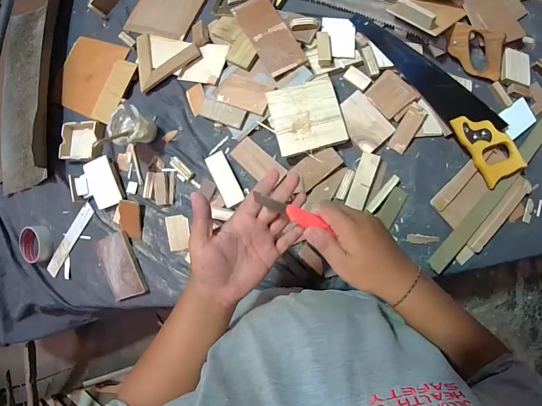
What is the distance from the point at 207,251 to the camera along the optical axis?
0.356 m

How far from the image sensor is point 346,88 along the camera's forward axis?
0.573 m

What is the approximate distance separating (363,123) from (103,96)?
524 millimetres

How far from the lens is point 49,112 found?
26.10 inches

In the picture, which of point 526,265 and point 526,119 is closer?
point 526,119

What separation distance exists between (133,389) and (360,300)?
1.026 ft

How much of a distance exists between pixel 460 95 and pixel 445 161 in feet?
0.431

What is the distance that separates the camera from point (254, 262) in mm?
387

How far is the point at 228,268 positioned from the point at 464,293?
1.249 m

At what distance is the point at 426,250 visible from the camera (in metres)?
0.555

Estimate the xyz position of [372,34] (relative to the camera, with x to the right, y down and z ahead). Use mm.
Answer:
(186, -321, 560)

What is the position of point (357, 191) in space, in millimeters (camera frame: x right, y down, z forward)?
(146, -20, 563)

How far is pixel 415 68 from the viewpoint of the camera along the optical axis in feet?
1.795

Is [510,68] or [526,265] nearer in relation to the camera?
[510,68]

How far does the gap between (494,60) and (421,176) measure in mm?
280

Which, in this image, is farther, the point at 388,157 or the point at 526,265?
the point at 526,265

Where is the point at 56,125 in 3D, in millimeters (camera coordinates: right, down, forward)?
(-502, -176, 655)

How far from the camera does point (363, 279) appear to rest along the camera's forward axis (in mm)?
352

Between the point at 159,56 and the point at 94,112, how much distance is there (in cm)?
17.8

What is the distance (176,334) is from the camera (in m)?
0.364

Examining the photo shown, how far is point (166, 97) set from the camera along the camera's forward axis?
24.64 inches
